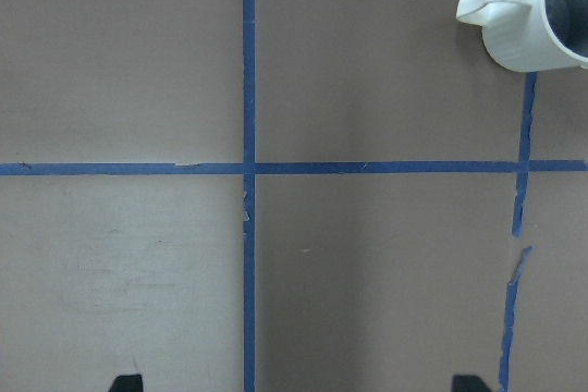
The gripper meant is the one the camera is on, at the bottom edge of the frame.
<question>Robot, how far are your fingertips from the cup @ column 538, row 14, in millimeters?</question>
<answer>303 millimeters</answer>
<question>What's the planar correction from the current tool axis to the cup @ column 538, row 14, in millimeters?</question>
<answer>right 172 millimeters; up 163 millimeters</answer>
